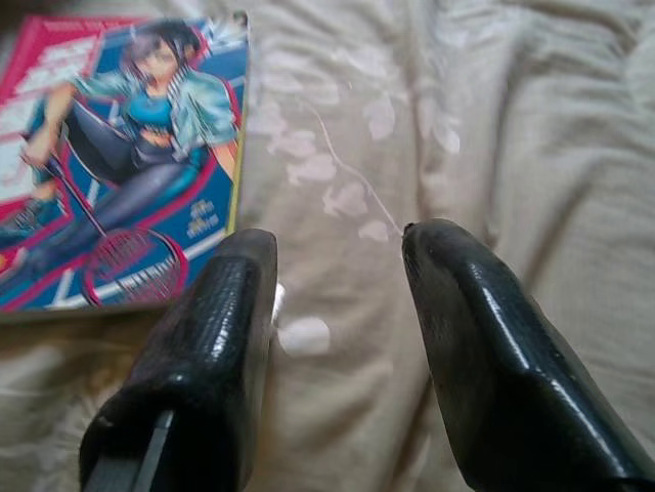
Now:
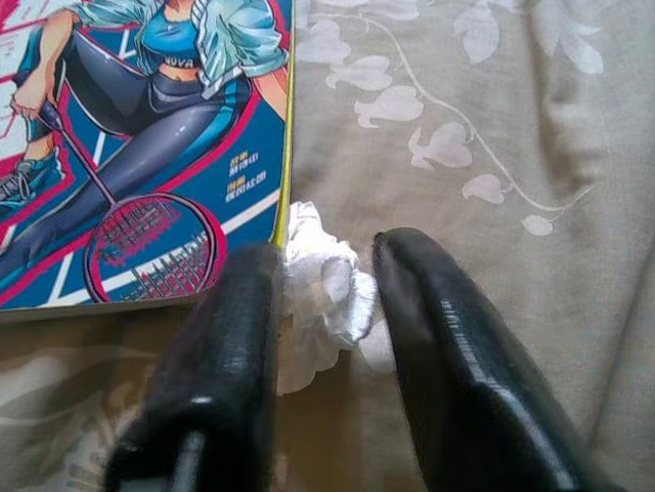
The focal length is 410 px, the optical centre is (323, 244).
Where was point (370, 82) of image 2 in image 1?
[300, 150]
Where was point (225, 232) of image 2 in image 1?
[188, 258]
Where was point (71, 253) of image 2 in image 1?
[70, 270]
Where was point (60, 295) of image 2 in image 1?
[63, 299]
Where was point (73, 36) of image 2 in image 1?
[72, 104]
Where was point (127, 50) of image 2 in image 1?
[115, 118]
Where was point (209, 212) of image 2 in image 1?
[175, 243]
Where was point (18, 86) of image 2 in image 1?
[27, 141]
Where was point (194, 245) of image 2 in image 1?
[165, 266]
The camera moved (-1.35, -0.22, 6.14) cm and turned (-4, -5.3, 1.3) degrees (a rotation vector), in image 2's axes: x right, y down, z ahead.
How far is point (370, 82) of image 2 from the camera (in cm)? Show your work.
In image 1: (300, 150)
Lens distortion: small
Corrected for the turn = (300, 150) rotated by (4, 5.3, -1.3) degrees = (335, 120)
Disparity in y = 120 - 82 = 38 px
Pixels from centre = 120 - 244 = -124 px
Depth = (focal length * move down - pixels from centre * move ahead) / disparity = (410 * (-0.22) - (-124) * 6.14) / 38 = (-90.2 - (-761.36)) / 38 = 671.16 / 38 = 17.7 cm
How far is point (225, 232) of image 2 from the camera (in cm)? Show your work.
In image 1: (188, 258)
Lens distortion: small
Corrected for the turn = (188, 258) rotated by (4, 5.3, -1.3) degrees = (229, 232)
Disparity in x = 229 - 225 = 4 px, too small to triangulate
Estimated depth ≈ 13.1 cm
